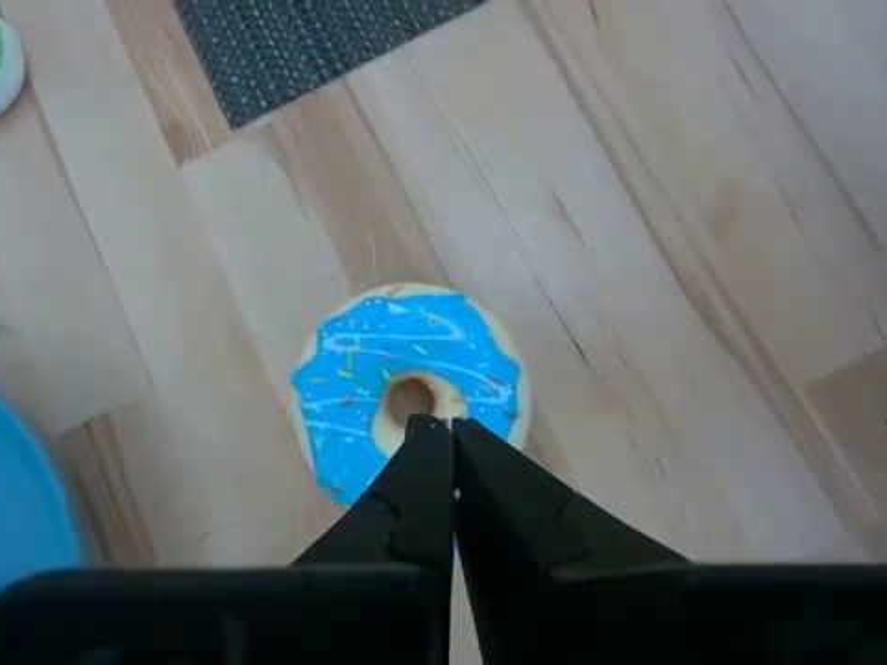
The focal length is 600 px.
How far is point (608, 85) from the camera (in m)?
0.24
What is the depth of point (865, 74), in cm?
23.0
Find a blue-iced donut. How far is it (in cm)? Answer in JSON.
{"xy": [409, 331], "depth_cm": 20.2}
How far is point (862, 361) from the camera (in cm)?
21.6
